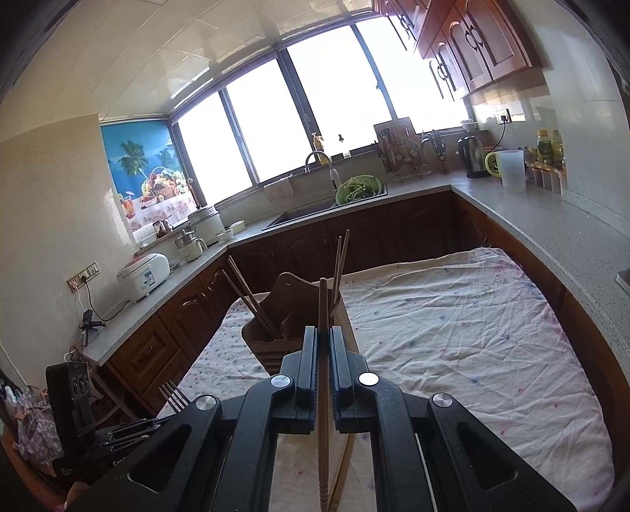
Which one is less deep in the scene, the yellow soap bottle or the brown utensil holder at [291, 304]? The brown utensil holder.
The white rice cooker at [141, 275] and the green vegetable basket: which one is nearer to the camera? The white rice cooker.
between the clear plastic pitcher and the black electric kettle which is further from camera The black electric kettle.
